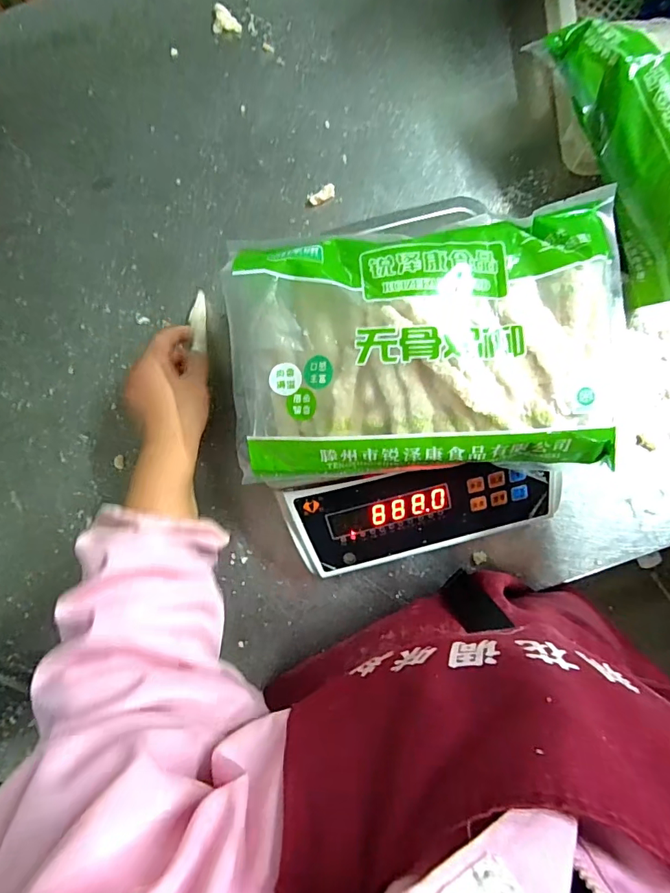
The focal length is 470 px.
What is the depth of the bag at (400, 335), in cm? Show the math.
Opposite edges: (229, 330), (624, 330)
Real size ≈ 31.8 cm
Size in the image = 624 − 229 = 395 px
Depth = focal length × real size / size in the image = 470 × 31.8 / 395 = 37.8 cm
